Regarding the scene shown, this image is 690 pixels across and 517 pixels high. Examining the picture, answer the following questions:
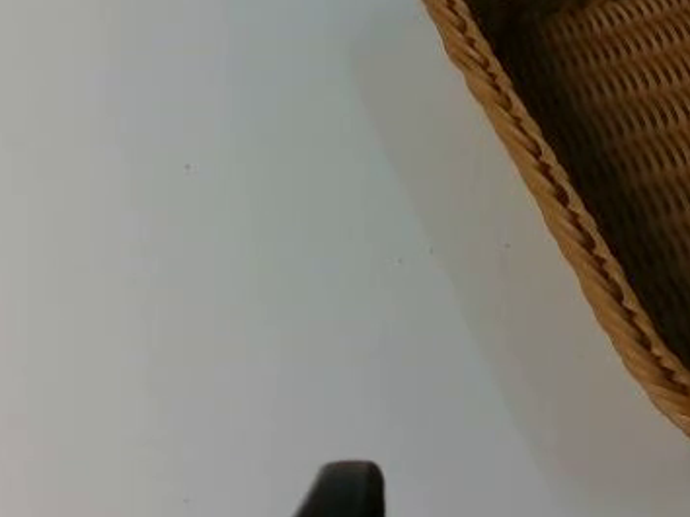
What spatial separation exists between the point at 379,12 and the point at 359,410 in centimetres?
23.3

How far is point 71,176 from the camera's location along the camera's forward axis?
1.779 ft

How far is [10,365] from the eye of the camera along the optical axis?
0.480 meters

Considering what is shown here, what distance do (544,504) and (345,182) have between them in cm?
17.4

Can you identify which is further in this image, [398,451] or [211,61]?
[211,61]

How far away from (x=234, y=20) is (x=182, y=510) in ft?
0.880

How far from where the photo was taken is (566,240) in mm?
433

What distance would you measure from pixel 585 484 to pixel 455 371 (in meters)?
0.067

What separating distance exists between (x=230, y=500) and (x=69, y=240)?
145 millimetres

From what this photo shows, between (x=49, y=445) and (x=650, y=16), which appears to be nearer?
(x=49, y=445)

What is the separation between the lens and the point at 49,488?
0.446 meters

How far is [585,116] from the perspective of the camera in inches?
21.08

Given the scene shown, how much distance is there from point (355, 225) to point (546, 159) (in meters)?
0.098

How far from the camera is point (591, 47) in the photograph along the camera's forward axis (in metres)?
0.563

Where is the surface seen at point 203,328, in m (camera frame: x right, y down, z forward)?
(-0.056, 0.028, 0.485)

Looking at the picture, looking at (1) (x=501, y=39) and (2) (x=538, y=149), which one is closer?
(2) (x=538, y=149)

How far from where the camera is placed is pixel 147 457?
0.451 m

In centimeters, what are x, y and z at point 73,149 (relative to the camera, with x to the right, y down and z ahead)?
(-12.2, -5.0, 55.3)

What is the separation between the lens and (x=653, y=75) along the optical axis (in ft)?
1.801

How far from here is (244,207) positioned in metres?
0.525

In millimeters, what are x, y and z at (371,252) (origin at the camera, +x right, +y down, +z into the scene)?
(11, -2, 505)
